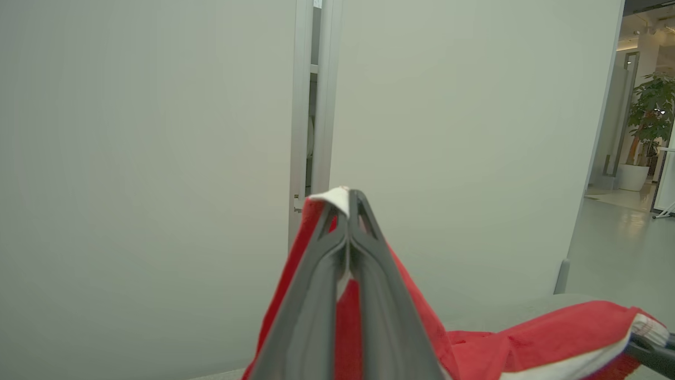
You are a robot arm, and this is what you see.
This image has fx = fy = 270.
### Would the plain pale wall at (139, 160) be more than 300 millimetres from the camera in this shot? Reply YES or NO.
YES.

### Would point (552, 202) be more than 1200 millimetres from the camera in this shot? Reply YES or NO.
NO.

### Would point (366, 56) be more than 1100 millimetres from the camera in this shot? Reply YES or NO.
NO.

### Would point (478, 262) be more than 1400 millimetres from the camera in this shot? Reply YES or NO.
NO.

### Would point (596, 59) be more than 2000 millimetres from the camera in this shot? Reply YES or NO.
NO.

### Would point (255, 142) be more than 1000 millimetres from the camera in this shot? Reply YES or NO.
NO.

